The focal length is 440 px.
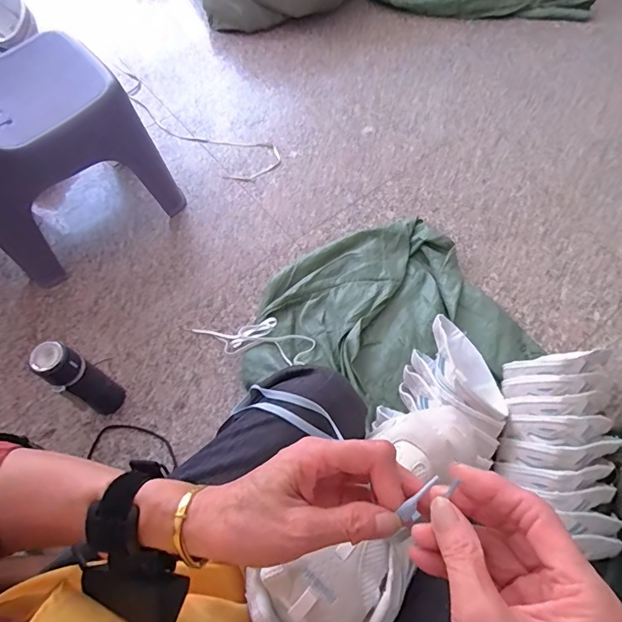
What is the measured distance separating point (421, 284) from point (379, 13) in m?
1.131

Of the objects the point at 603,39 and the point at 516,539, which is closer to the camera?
the point at 516,539

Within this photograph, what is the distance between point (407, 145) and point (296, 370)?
0.957m

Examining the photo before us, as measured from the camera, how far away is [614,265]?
3.380 ft

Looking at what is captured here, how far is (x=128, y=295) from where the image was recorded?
1.003 metres

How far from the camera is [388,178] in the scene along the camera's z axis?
3.849 ft

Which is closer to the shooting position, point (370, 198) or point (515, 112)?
point (370, 198)

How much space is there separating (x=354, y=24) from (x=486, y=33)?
0.445m

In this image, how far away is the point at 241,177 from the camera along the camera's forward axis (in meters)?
1.172

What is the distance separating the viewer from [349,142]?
122.5 centimetres

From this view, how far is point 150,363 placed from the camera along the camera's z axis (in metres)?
0.929

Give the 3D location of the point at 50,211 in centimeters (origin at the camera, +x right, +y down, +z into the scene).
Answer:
(-65.0, -25.0, 109.1)

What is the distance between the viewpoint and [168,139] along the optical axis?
1.210 metres

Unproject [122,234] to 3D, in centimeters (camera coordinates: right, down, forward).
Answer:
(-47.0, -19.0, 108.7)

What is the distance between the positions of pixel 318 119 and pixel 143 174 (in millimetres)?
542

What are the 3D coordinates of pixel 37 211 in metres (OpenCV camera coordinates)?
(-0.673, -0.246, 1.074)

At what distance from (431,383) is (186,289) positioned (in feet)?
1.915

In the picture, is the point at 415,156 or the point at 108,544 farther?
the point at 415,156

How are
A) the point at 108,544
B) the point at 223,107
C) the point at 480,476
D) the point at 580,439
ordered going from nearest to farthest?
the point at 480,476
the point at 108,544
the point at 580,439
the point at 223,107

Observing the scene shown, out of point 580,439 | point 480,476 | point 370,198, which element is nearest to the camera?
point 480,476

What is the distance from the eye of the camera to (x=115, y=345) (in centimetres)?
94.7

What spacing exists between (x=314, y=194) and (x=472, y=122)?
1.747 ft

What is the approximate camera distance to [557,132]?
49.01 inches
